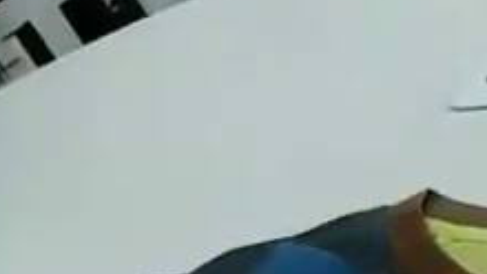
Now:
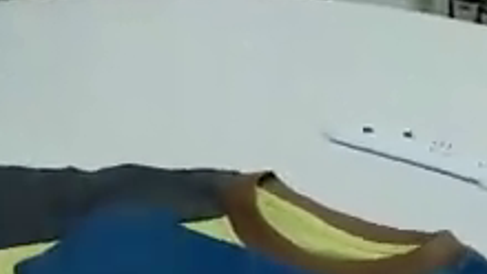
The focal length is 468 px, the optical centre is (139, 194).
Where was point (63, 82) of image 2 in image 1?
[97, 159]
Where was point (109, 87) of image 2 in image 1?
[153, 144]
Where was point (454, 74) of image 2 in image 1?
out of view
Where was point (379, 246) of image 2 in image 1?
out of view
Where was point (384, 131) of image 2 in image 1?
out of view
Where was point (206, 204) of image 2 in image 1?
out of view
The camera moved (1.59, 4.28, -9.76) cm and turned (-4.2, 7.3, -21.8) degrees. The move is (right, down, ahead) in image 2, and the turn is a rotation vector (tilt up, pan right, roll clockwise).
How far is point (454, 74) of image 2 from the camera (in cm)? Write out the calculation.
In image 1: out of view, so can't triangulate
Depth ≈ 44.1 cm
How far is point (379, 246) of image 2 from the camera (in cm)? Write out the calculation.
In image 1: out of view, so can't triangulate
Depth ≈ 22.6 cm
